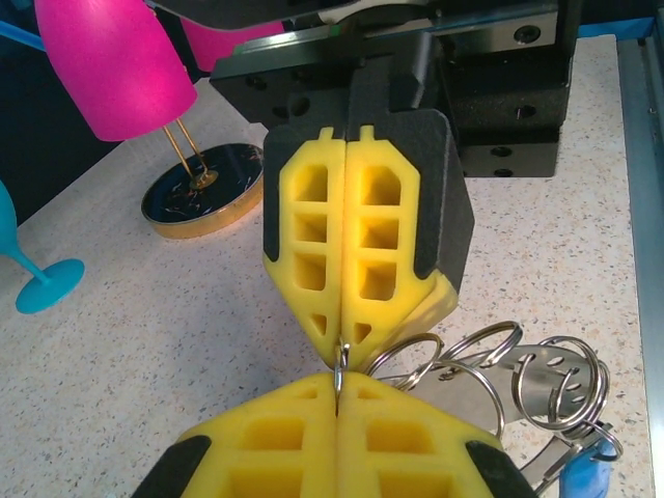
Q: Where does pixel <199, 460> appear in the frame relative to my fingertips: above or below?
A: below
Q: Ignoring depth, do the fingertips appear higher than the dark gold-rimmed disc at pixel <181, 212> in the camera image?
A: no
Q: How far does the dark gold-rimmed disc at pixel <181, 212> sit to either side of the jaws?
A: left 169 mm
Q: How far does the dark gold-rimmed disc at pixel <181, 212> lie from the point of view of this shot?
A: 431 mm
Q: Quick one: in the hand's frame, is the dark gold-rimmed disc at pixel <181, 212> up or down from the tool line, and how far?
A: down 88 mm
